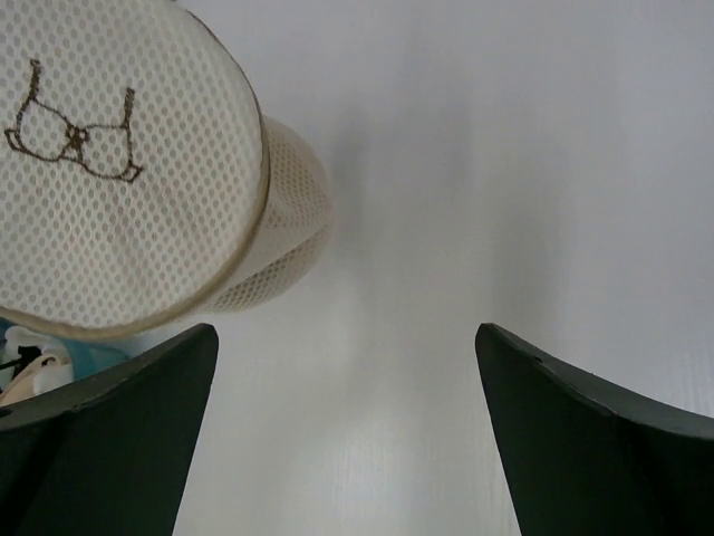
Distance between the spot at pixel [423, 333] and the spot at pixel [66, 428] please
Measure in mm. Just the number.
292

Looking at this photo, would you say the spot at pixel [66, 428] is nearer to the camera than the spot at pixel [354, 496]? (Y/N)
Y.

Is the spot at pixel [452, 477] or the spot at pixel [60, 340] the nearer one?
spot at pixel [452, 477]

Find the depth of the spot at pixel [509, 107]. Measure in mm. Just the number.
335

